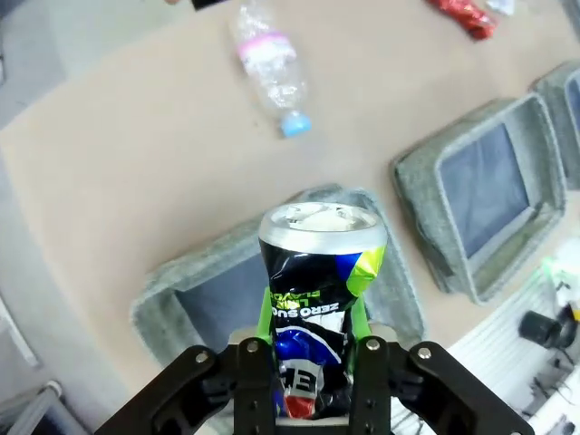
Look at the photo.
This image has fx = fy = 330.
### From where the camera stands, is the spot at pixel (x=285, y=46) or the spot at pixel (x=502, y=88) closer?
spot at pixel (x=285, y=46)

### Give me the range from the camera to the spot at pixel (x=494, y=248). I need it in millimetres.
466

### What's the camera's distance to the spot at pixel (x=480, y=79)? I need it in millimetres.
445

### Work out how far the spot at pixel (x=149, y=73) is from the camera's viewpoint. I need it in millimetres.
341

